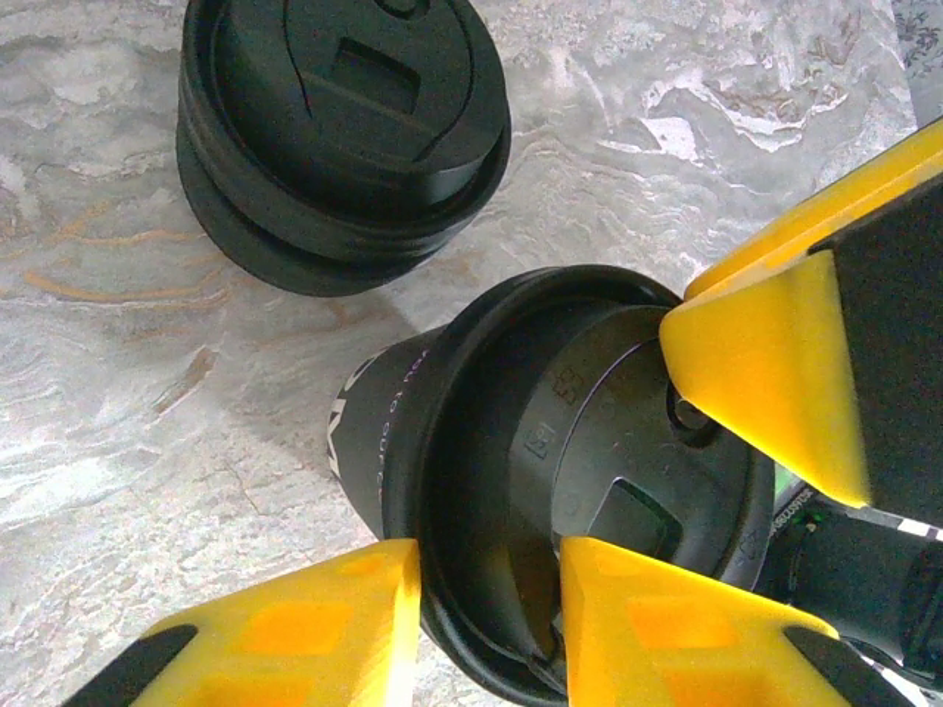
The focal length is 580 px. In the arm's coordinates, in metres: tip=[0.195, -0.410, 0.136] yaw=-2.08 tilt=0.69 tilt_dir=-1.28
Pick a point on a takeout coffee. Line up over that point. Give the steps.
Takeout coffee: pixel (575, 457)
Spot straight below the gripper: (486, 571)
Gap right in the picture ~ 0.014 m
Gap up in the picture ~ 0.018 m
Picture right, in the arm's axes = (cos(yaw), sin(yaw)) = (cos(-2.08), sin(-2.08)) = (-0.487, -0.873)
Picture up, in the arm's axes = (-sin(yaw), cos(yaw)) = (0.873, -0.487)
Move = gap right * picture right + gap up * picture up = 0.014 * (-0.487, -0.873) + 0.018 * (0.873, -0.487) = (0.009, -0.021) m
New position = tip + move = (0.195, -0.410) + (0.009, -0.021) = (0.204, -0.431) m
Distance to move = sqrt(0.009**2 + (-0.021)**2) = 0.023 m
Lined up to begin with (within 0.02 m)? 0.023 >= 0.02, so no
